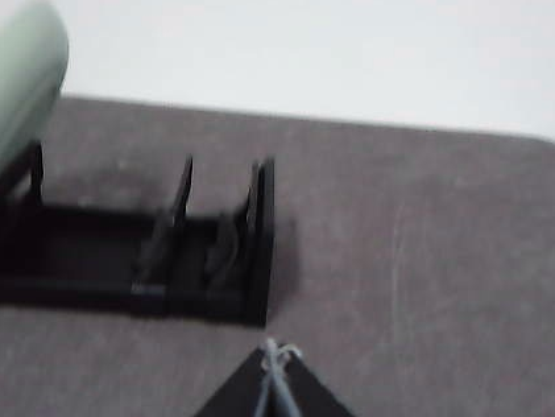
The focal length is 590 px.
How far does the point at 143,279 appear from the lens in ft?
1.350

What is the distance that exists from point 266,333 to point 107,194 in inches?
9.24

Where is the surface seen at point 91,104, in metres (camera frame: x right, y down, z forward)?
(-0.230, -0.128, 0.748)

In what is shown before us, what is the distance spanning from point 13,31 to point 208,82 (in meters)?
0.434

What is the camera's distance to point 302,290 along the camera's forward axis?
17.68 inches

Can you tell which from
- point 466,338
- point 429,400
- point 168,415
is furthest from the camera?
point 466,338

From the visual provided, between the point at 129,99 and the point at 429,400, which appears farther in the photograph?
the point at 129,99

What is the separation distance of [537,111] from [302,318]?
1.730 ft

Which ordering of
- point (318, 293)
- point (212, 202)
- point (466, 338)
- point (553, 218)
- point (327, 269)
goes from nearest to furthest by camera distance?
point (466, 338), point (318, 293), point (327, 269), point (212, 202), point (553, 218)

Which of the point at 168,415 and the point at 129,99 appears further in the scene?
the point at 129,99

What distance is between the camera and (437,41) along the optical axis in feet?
2.432

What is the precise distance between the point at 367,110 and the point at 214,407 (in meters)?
0.717

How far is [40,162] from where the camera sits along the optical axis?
46.3 cm

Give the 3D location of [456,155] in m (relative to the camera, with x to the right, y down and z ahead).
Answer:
(0.217, -0.064, 0.726)

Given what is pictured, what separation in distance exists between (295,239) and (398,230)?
0.330ft

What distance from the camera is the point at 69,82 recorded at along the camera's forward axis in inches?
30.01

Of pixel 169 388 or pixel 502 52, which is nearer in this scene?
pixel 169 388

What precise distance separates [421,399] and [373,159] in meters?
0.372

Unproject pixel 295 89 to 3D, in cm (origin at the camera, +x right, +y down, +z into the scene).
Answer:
(2.4, -15.2, 77.0)

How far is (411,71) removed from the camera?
0.759 meters

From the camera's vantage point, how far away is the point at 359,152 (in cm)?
70.4

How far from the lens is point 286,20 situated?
2.388 feet

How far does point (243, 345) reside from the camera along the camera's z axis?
15.32 inches
